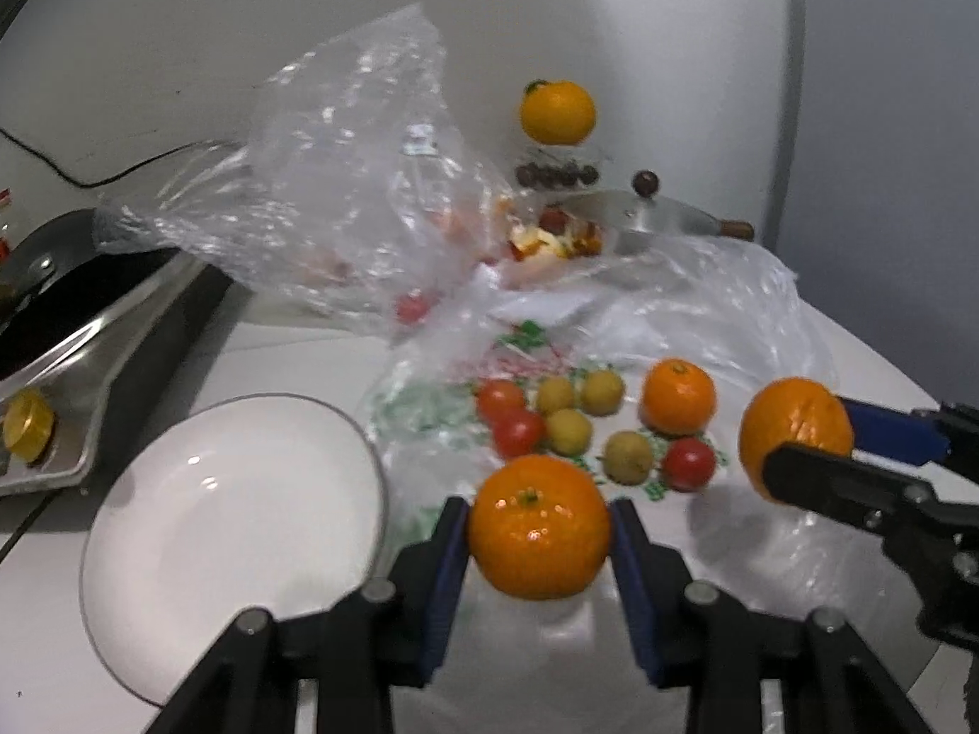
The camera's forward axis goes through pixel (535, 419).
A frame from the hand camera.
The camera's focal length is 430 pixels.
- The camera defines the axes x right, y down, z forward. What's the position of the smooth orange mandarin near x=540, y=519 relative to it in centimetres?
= (0.1, 2.8, 10.3)
